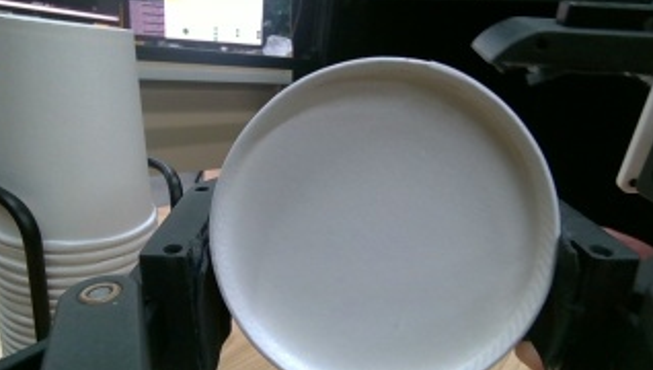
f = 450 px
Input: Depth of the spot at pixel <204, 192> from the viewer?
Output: The spot at pixel <204, 192> sits 9.7 centimeters from the camera.
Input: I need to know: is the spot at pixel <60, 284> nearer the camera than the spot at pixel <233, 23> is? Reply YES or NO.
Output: YES.
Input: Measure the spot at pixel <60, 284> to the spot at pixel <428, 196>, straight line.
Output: From the spot at pixel <60, 284> to the spot at pixel <428, 196> it is 17.3 centimeters.
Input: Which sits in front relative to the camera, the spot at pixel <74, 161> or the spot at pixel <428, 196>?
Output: Between the spot at pixel <74, 161> and the spot at pixel <428, 196>, the one more in the foreground is the spot at pixel <428, 196>.
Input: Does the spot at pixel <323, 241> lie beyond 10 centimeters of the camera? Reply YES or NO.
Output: NO.
